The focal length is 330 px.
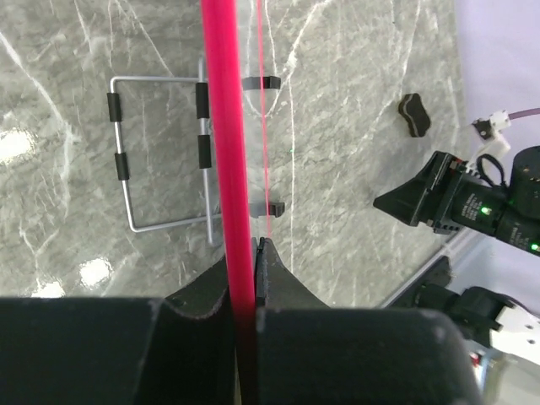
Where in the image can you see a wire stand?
(160, 152)

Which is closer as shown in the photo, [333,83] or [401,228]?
[333,83]

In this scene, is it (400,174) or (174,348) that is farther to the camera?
(400,174)

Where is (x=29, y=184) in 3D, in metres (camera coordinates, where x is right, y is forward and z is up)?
(-0.210, 0.287, 0.018)

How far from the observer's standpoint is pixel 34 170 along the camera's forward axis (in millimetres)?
287

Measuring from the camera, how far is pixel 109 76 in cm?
30.5

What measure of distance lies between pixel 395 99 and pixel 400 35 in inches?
3.76

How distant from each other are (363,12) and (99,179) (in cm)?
40.8

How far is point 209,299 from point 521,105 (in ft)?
2.45

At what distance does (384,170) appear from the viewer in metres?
0.54

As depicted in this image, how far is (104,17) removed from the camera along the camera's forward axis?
29.5 centimetres

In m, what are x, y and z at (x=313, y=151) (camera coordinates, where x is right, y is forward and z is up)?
(0.061, 0.450, 0.072)

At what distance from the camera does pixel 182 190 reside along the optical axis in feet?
1.19

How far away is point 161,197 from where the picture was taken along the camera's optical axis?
35.0 centimetres

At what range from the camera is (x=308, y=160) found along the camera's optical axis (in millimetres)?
448

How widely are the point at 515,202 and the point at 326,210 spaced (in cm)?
22.3

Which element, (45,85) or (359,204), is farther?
(359,204)

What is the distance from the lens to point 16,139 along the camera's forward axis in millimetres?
277

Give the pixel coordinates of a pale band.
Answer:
(413, 115)
